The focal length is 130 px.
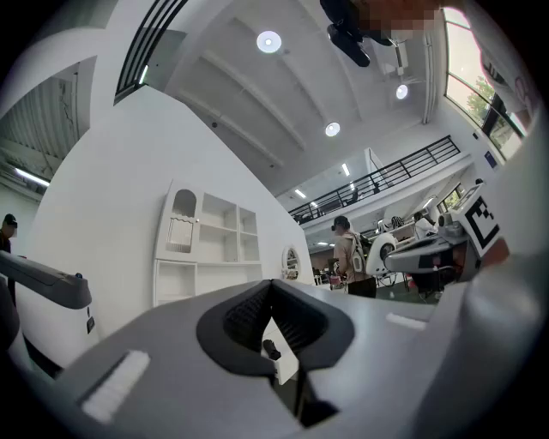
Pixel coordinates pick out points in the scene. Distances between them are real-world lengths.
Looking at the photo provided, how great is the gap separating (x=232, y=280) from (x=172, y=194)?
40.09 inches

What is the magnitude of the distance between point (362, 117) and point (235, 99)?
5163mm

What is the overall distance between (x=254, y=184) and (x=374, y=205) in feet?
14.16

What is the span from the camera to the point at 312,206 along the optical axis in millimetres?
5495

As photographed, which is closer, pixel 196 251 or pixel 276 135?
pixel 196 251

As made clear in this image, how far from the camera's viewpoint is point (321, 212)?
5273 millimetres

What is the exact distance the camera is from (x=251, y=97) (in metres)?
3.51

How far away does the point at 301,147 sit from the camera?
5.49 m

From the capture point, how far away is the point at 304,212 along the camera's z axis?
5735 mm

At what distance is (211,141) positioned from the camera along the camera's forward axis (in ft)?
5.90

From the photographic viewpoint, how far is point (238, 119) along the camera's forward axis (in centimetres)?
411.0

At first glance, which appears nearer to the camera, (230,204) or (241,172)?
(230,204)

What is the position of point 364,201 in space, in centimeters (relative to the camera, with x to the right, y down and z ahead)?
(335.1, -60.4, 411.6)

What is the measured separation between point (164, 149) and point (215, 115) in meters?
3.88

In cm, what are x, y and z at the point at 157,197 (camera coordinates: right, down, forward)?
(-104.6, -18.2, 94.4)

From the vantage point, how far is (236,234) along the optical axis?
4.146ft

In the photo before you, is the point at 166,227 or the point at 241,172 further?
the point at 241,172

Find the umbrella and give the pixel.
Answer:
[270,349]
